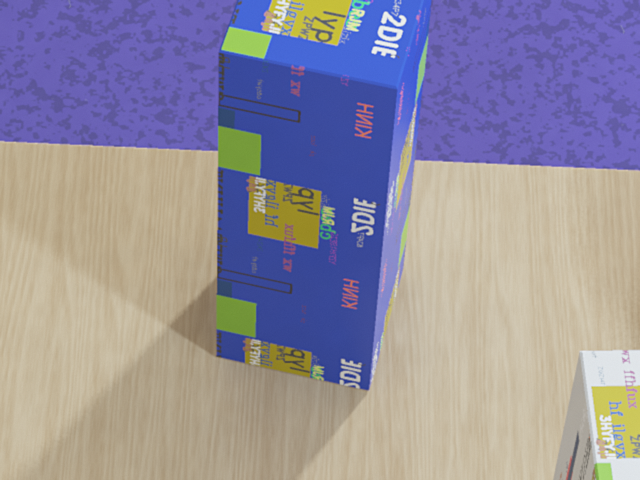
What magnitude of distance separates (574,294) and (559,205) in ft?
0.165

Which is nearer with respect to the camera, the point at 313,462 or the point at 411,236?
the point at 313,462

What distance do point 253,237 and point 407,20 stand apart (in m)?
0.124

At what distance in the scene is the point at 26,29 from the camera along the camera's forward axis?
7.110 feet

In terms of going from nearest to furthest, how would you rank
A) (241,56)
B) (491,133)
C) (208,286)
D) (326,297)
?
(241,56), (326,297), (208,286), (491,133)

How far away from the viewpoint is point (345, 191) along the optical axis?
3.241ft

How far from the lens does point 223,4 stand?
86.34 inches

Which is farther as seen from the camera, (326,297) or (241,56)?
(326,297)

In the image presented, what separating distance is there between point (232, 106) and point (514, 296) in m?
0.215

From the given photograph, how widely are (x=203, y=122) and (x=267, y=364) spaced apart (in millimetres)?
1031

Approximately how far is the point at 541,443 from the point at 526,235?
0.366 ft

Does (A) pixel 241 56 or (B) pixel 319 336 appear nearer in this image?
(A) pixel 241 56

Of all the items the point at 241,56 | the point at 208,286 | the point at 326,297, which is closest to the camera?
the point at 241,56

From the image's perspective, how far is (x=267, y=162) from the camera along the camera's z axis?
0.986 m

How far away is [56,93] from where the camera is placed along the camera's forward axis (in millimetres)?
2125

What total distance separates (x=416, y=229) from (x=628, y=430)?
1.091ft

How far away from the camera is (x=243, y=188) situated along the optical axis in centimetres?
100.2

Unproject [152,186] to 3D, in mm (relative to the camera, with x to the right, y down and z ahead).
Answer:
(-76, -24, 1156)

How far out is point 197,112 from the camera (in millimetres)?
2118

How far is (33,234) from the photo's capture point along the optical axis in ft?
3.731

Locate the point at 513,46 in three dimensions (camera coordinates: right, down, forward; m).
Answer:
(0.166, -0.166, 2.176)

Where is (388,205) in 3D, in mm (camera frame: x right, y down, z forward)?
(27, -14, 996)

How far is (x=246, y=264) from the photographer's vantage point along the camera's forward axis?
1.041 metres
